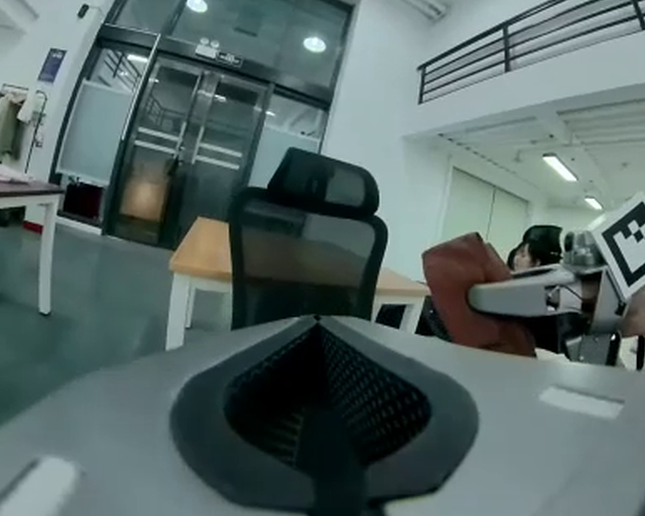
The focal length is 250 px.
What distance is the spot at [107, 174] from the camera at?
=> 7.9 feet
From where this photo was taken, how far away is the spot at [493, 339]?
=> 0.7 feet
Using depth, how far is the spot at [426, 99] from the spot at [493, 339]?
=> 13.3 feet
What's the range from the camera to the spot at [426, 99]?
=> 10.4 feet
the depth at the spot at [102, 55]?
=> 6.3 feet
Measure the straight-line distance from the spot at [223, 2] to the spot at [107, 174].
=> 9.4 feet
